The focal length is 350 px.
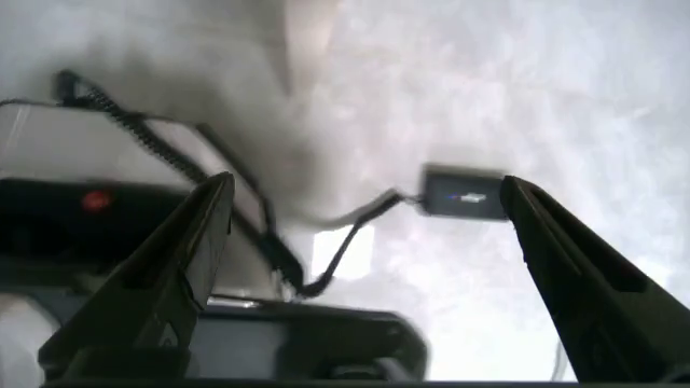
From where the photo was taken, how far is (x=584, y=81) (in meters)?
0.818

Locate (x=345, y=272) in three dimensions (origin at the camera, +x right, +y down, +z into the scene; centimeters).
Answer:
(0.7, 19.0, 84.8)

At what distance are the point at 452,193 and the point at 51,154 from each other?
2.354ft

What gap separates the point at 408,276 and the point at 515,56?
0.566 meters

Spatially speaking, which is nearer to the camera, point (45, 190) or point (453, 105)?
point (45, 190)

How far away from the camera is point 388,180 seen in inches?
32.18

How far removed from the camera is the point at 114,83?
694 millimetres

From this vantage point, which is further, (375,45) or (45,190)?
(375,45)

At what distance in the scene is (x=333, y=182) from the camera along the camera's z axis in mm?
809

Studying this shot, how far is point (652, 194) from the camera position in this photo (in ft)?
2.963

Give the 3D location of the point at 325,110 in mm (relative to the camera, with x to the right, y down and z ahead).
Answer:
(-38, -179, 767)

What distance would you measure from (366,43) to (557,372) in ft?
3.350

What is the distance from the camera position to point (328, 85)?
0.756 m

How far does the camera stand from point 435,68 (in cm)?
77.5

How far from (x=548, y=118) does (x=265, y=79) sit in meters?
0.655

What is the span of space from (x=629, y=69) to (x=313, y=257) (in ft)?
2.833

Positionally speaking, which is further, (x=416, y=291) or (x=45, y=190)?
(x=416, y=291)

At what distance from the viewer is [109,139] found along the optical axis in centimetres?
47.7

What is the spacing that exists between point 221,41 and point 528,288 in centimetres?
93.0

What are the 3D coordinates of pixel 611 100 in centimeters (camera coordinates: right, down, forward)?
(64.2, -22.0, 83.5)

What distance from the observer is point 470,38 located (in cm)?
77.0
